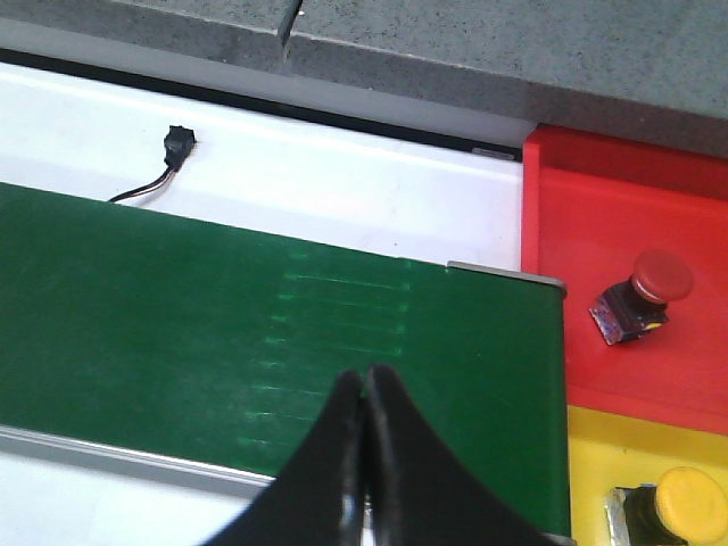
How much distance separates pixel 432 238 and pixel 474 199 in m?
0.060

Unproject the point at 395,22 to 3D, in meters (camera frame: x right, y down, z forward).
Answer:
(0.029, -0.195, 0.462)

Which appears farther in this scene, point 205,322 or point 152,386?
point 205,322

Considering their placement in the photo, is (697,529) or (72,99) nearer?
(697,529)

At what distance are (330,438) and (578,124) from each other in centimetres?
44.0

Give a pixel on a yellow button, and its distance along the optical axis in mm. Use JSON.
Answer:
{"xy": [683, 501], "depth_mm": 291}

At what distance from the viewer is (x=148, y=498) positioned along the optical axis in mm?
342

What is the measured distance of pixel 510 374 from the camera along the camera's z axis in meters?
0.329

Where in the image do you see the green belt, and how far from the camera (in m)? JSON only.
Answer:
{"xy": [226, 306], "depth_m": 0.336}

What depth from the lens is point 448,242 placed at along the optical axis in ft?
1.513

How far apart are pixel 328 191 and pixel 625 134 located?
0.248m

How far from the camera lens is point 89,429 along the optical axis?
0.292 m

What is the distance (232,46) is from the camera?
0.456 meters

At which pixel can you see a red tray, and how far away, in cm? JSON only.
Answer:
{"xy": [613, 193], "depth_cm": 50.5}

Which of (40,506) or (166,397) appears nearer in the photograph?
(166,397)

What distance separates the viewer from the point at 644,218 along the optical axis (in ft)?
1.616

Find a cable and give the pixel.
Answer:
(176, 142)

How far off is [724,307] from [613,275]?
0.087 metres

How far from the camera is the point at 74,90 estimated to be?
0.519 m

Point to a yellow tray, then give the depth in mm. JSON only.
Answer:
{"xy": [587, 455], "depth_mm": 375}

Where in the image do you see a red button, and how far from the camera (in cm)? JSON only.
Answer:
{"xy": [652, 289], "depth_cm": 36.4}

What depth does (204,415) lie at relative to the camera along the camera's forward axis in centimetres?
30.1

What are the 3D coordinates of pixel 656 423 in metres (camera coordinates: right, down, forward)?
(0.190, 0.105, 0.361)
